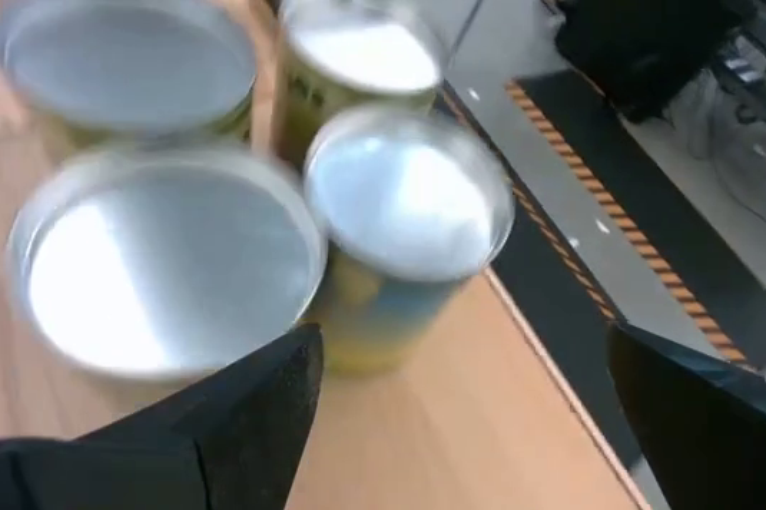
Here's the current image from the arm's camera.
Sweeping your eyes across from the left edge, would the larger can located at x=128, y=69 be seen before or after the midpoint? before
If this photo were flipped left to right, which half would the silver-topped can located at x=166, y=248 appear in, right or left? right
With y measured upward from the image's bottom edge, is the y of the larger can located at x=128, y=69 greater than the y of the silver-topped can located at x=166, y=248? yes
